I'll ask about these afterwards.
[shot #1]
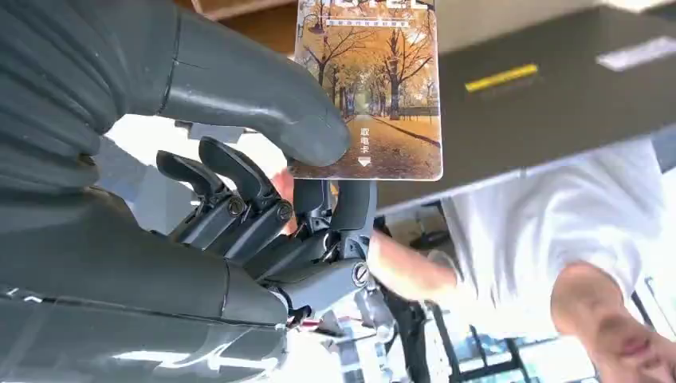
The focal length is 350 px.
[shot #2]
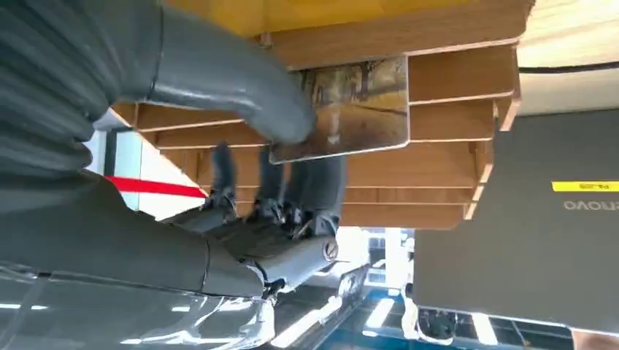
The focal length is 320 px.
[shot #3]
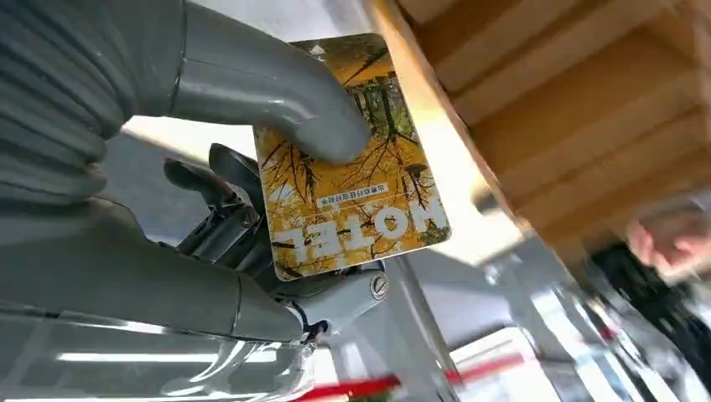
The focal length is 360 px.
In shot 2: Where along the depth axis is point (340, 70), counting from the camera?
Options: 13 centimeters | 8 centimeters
13 centimeters
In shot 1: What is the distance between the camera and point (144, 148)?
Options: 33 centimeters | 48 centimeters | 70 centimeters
48 centimeters
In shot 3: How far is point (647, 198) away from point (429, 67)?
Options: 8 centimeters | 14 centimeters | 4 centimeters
14 centimeters
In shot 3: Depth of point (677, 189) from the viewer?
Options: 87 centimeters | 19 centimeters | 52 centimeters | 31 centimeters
19 centimeters
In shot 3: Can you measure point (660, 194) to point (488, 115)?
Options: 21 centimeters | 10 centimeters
10 centimeters
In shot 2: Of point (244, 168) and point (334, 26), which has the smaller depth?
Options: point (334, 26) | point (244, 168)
point (334, 26)
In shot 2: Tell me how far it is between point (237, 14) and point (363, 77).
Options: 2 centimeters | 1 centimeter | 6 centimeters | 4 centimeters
6 centimeters
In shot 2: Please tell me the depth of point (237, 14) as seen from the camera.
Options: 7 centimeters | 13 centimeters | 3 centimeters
13 centimeters
